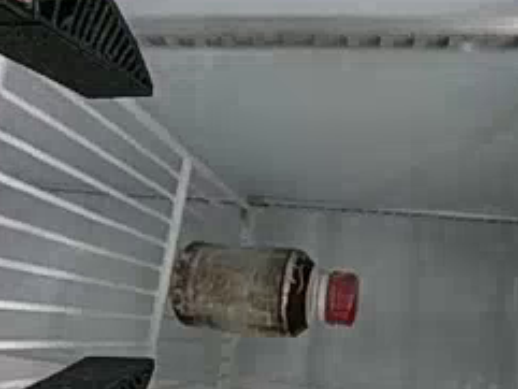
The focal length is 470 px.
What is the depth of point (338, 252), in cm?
48.7
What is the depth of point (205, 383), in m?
0.451
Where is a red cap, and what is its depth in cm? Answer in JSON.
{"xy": [342, 293], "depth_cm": 31.8}
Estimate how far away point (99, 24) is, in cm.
13.5
